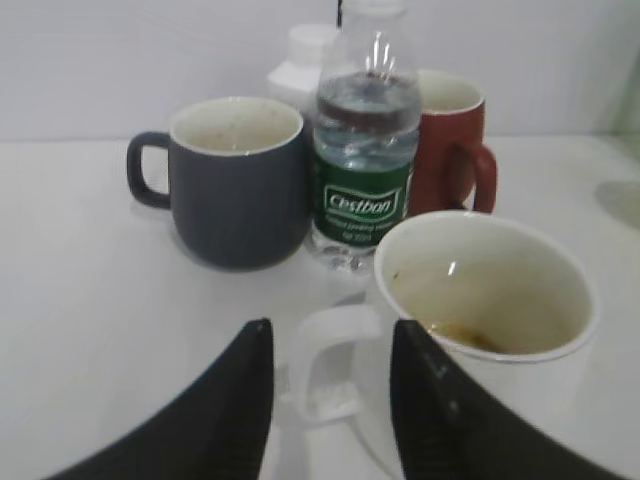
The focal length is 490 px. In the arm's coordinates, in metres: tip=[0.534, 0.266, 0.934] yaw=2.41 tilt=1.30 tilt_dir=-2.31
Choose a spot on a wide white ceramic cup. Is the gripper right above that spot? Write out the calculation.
Wide white ceramic cup: at (536, 384)
Spot straight below the gripper: below the picture
Error right in the picture ≈ 0.069 m
Error up in the picture ≈ 0.022 m
Picture right, in the arm's axes = (cos(yaw), sin(yaw)) = (cos(2.41), sin(2.41)) = (-0.744, 0.668)
Picture up, in the arm's axes = (-sin(yaw), cos(yaw)) = (-0.668, -0.744)
Move = error right × picture right + error up × picture up = 0.069 × (-0.744, 0.668) + 0.022 × (-0.668, -0.744) = (-0.066, 0.030) m
Goal = tip + move = (0.534, 0.266) + (-0.066, 0.030) = (0.468, 0.296) m
Distance to move = √((-0.066)² + 0.030²) = 0.072 m
Lined up (within 0.02 m)? 0.072 ≥ 0.02, so no
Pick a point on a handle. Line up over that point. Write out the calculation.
Handle: at (143, 194)
Spot straight below the gripper: below the picture
Error right in the picture ≈ -0.119 m
Error up in the picture ≈ 0.195 m
Picture right, in the arm's axes = (cos(yaw), sin(yaw)) = (cos(2.41), sin(2.41)) = (-0.744, 0.668)
Picture up, in the arm's axes = (-sin(yaw), cos(yaw)) = (-0.668, -0.744)
Move = error right × picture right + error up × picture up = -0.119 × (-0.744, 0.668) + 0.195 × (-0.668, -0.744) = (-0.042, -0.225) m
Goal = tip + move = (0.534, 0.266) + (-0.042, -0.225) = (0.492, 0.041) m
Distance to move = √((-0.042)² + (-0.225)²) = 0.229 m
Already lined up (within 0.02 m)? 0.229 ≥ 0.02, so no
